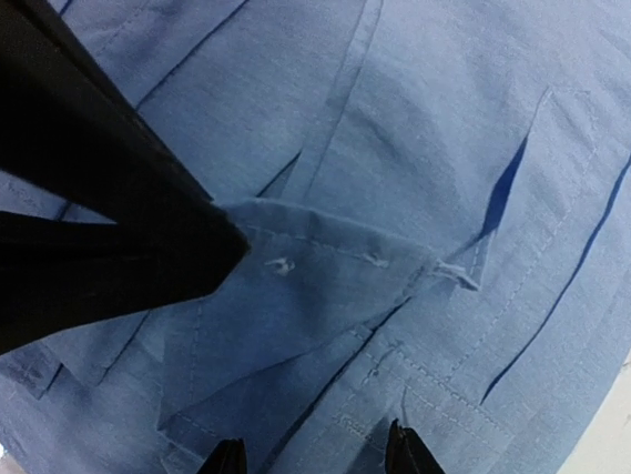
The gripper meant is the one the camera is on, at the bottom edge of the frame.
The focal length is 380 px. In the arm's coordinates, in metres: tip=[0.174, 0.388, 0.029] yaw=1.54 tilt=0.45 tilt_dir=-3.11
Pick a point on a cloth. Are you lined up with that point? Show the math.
Cloth: pixel (436, 171)
Where the gripper would land: (307, 443)
Offset right in the image ≈ 0.037 m
Offset up in the image ≈ 0.077 m
Image right, in the arm's axes = (cos(yaw), sin(yaw)) = (cos(1.54), sin(1.54)) = (0.031, 1.000)
Image up, in the arm's axes = (-sin(yaw), cos(yaw)) = (-1.000, 0.031)
Move = offset right * image right + offset up * image up = 0.037 * (0.031, 1.000) + 0.077 * (-1.000, 0.031) = (-0.076, 0.039) m
Goal = tip + move = (0.174, 0.388) + (-0.076, 0.039) = (0.098, 0.427) m
Distance to move = sqrt((-0.076)^2 + 0.039^2) = 0.085 m
Lined up (within 0.02 m)? 0.085 >= 0.02, so no
